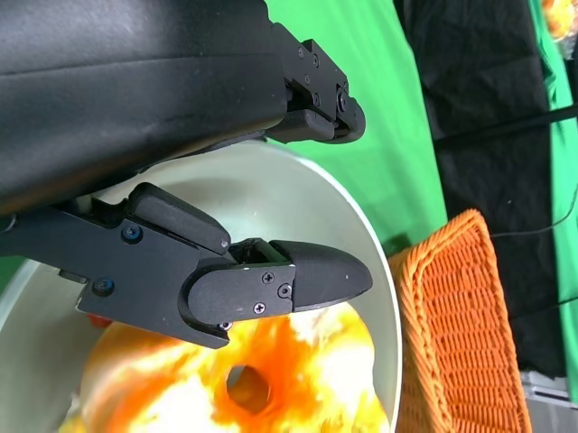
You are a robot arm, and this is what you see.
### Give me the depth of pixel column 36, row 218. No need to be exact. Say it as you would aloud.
eight centimetres

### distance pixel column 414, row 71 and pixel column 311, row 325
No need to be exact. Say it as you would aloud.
forty-one centimetres

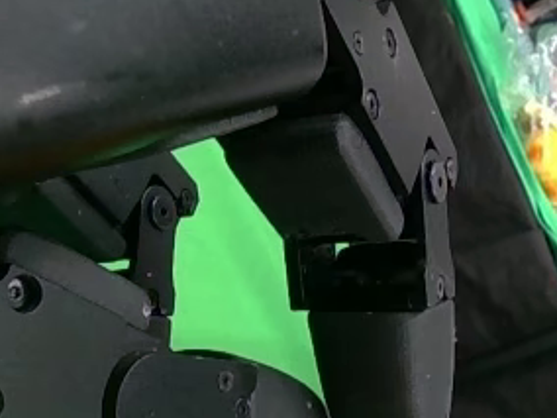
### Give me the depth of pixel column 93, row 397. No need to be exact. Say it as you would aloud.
nine centimetres

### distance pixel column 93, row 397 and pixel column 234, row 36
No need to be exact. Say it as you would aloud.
five centimetres

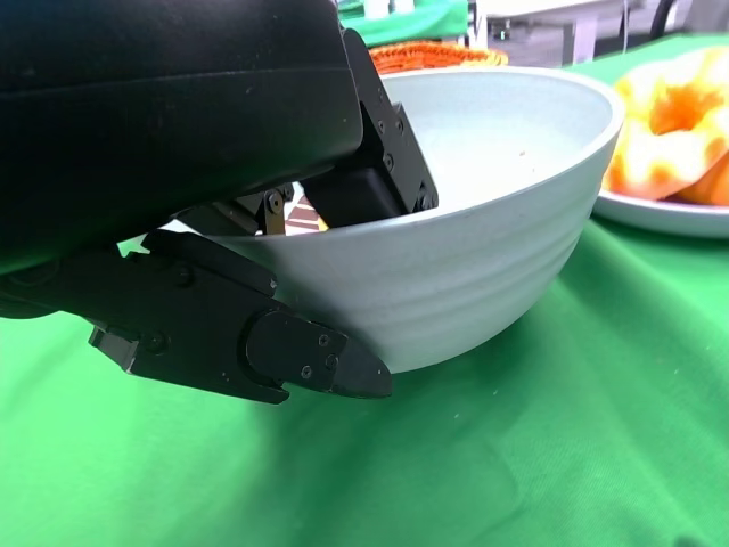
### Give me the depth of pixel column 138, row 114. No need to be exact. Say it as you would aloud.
six centimetres

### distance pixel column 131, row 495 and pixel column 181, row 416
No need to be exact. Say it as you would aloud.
four centimetres

